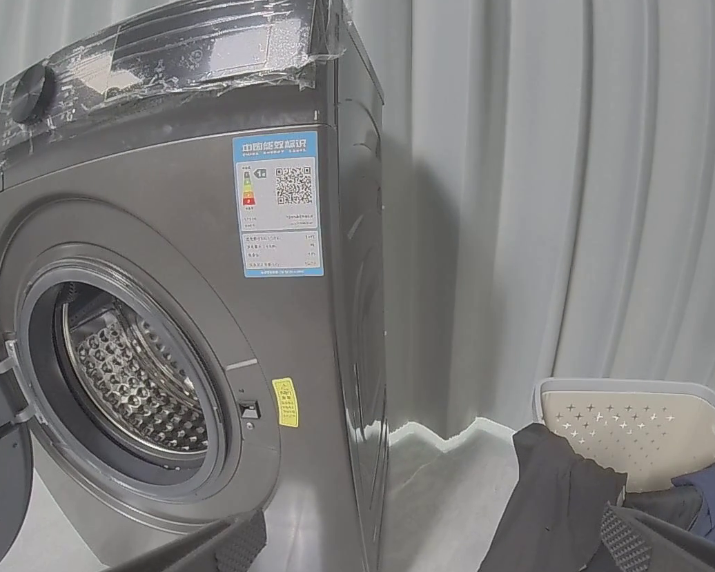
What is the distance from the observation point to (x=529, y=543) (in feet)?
1.209

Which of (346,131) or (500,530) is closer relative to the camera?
(346,131)

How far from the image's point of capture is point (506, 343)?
2.892 feet

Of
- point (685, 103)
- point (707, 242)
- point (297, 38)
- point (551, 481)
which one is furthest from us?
point (707, 242)

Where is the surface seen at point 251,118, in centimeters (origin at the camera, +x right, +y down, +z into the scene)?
(-8.2, -12.6, 26.3)

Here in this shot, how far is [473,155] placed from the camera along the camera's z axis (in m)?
0.713

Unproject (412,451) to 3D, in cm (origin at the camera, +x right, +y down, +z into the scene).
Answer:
(13.8, 44.4, 88.9)

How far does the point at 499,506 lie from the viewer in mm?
670

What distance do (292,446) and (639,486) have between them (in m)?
0.744

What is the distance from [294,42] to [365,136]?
0.198 metres

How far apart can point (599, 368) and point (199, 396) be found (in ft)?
3.023

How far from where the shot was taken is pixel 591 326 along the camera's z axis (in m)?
0.801

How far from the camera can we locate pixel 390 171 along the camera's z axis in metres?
0.774

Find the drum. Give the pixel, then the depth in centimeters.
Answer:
[128,378], 65.2 centimeters

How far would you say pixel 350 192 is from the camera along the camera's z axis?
34.0 centimetres

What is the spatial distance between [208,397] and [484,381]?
79.8cm

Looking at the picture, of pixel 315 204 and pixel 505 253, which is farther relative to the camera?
pixel 505 253

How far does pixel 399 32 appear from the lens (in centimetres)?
69.8
